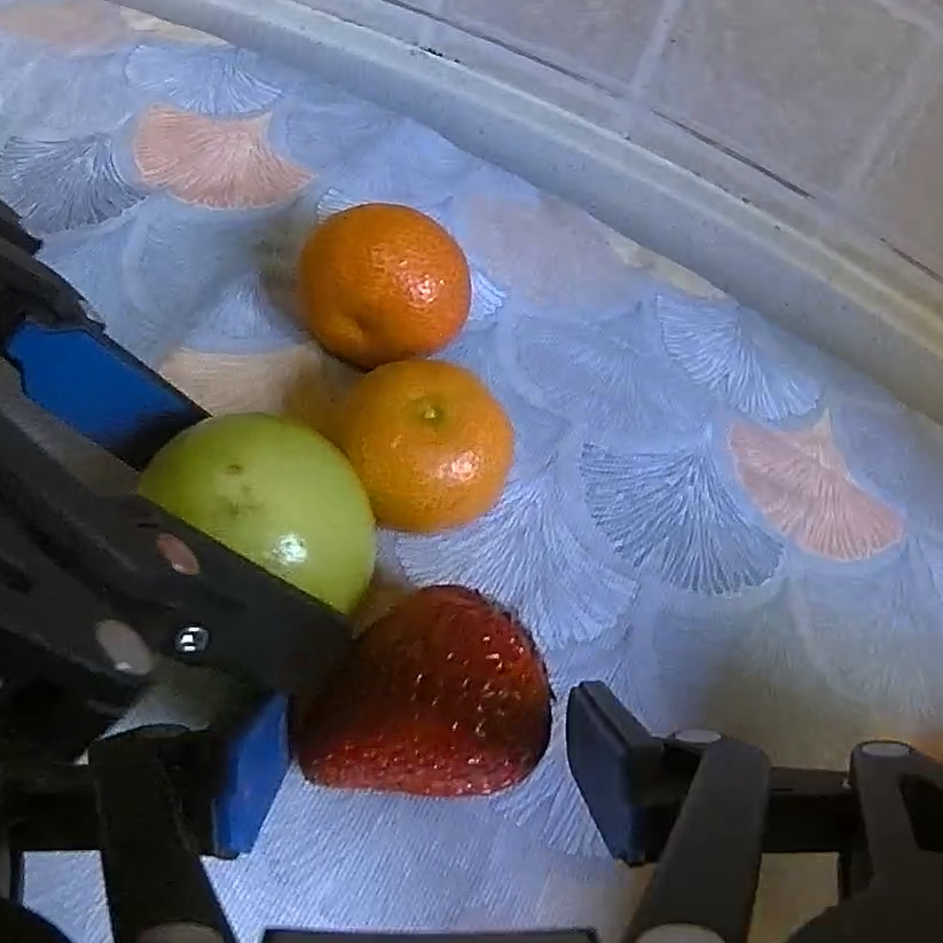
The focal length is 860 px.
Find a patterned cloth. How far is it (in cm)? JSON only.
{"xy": [727, 528], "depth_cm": 20.3}
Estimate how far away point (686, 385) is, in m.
0.226
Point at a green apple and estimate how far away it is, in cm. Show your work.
Pixel: (268, 487)
Edges: (180, 435), (374, 550)
Apparent size = sqrt((374 - 180)^2 + (550 - 435)^2) = 226 px
Real size: about 3.9 cm
Distance = focal length * real size / apparent size = 860 * 3.9 / 226 = 14.8 cm
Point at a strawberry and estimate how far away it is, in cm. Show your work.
Pixel: (440, 705)
Edges: (317, 690), (549, 690)
Apparent size = 549 - 317 = 232 px
Real size: about 3.5 cm
Distance = focal length * real size / apparent size = 860 * 3.5 / 232 = 13.0 cm
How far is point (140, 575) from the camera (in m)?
0.097
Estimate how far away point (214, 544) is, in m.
0.120
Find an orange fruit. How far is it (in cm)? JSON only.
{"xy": [383, 280], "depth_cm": 18.3}
